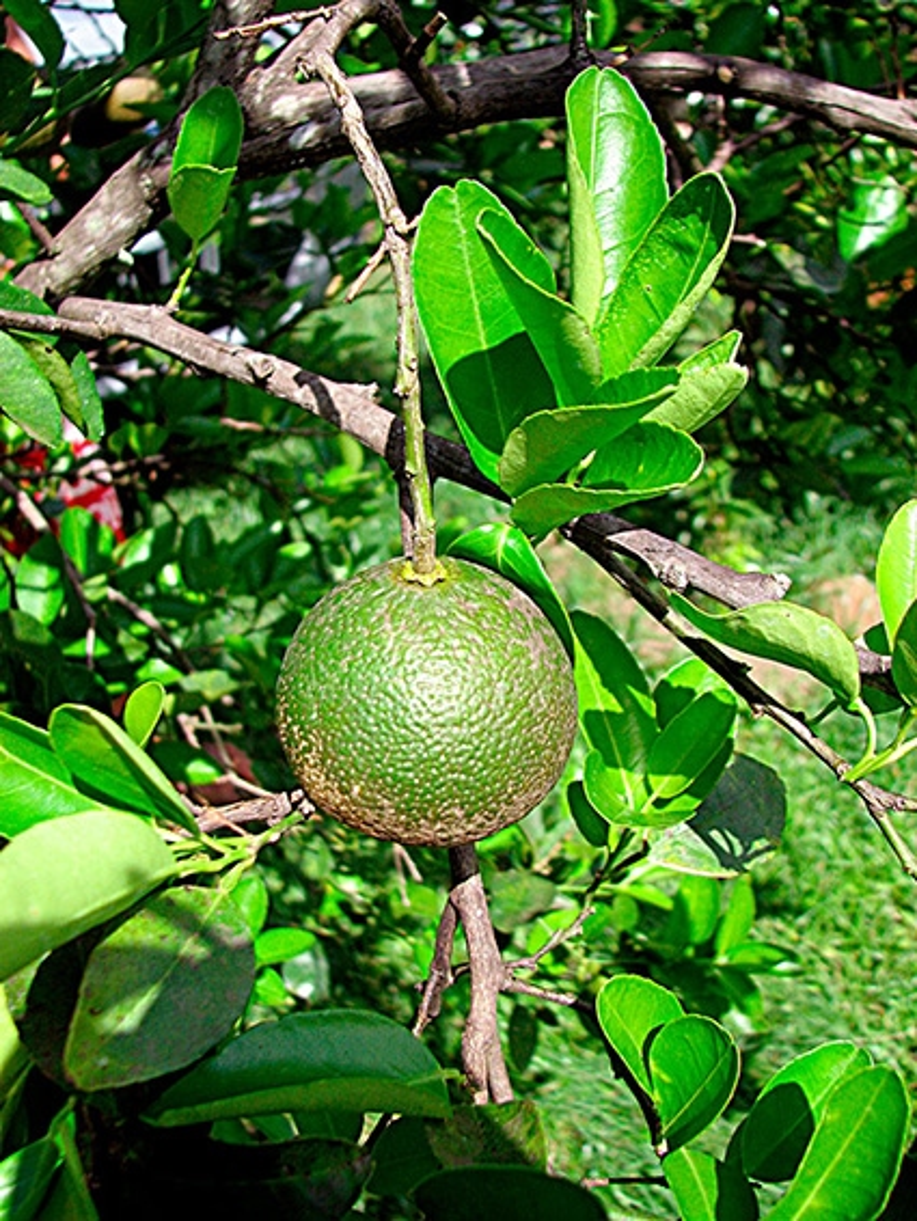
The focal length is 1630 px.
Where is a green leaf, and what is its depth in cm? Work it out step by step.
Location: (309, 1073)
Opposite edges: (154, 1103), (434, 1060)
Span in pixels = √((434 − 154)² + (1103 − 1060)²) = 283 px
Physical span ≈ 5.9 cm
Distance = focal length × physical span / span in pixels = 1630 × 5.9 / 283 = 34.0 cm
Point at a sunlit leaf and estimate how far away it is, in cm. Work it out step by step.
Location: (473, 326)
Opposite edges: (441, 188), (495, 479)
Span in pixels = √((495 − 441)² + (479 − 188)²) = 296 px
Physical span ≈ 7.0 cm
Distance = focal length × physical span / span in pixels = 1630 × 7.0 / 296 = 38.5 cm
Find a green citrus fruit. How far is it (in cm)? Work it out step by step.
Location: (428, 704)
Opposite edges: (279, 695), (575, 712)
Span in pixels = √((575 − 279)² + (712 − 695)²) = 296 px
Physical span ≈ 6.9 cm
Distance = focal length × physical span / span in pixels = 1630 × 6.9 / 296 = 38.0 cm
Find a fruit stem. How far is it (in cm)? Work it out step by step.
Location: (402, 311)
Opposite edges: (329, 52), (436, 579)
Span in pixels = √((436 − 329)² + (579 − 52)²) = 538 px
Physical span ≈ 11.4 cm
Distance = focal length × physical span / span in pixels = 1630 × 11.4 / 538 = 34.5 cm
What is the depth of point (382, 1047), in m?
0.351
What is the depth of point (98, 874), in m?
0.320
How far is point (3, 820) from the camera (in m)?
0.368
